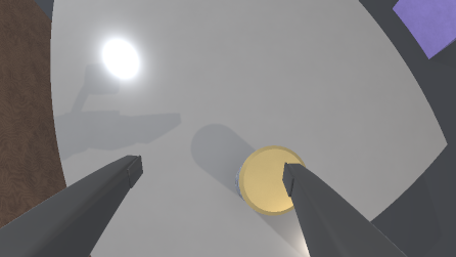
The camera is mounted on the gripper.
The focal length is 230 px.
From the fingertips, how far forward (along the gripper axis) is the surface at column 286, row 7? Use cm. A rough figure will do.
34cm.
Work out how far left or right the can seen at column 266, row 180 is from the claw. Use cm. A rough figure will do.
Maybe 4cm right.
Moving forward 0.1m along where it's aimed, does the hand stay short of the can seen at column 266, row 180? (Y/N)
N
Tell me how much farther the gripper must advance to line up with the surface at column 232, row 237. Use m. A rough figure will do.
Still 0.12m.
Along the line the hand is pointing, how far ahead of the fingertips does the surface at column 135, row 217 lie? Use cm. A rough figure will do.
The surface at column 135, row 217 is 13cm ahead.
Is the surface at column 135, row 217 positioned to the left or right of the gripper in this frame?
For the surface at column 135, row 217, it's left.
